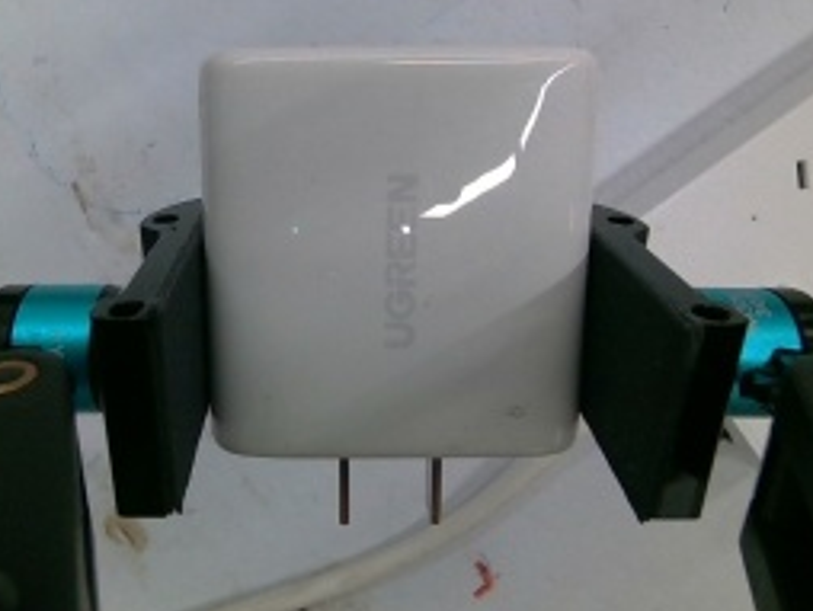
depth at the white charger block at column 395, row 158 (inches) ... 4
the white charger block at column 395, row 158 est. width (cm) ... 5
